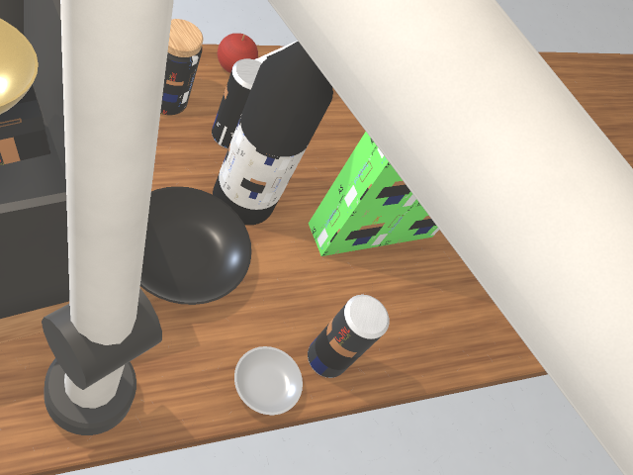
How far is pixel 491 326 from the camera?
3.260ft

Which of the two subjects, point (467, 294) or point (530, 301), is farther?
point (467, 294)

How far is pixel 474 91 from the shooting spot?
0.20 meters

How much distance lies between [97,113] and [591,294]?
0.913 feet

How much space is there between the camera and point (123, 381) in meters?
0.74

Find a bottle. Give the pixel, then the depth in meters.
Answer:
[272,133], 0.783 meters

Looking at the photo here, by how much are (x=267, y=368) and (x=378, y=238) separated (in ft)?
0.82

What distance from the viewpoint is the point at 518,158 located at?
0.20 metres

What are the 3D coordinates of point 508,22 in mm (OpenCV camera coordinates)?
(57, -64, 211)

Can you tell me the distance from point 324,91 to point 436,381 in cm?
40.7

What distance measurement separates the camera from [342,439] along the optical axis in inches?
58.69

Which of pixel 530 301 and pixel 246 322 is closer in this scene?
pixel 530 301

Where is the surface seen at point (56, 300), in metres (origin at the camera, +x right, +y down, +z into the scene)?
(-0.296, 0.072, 0.786)

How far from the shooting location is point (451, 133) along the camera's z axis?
19.9 centimetres

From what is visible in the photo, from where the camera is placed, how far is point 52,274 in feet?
2.39

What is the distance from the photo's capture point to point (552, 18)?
2593mm

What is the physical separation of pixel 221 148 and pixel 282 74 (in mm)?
276
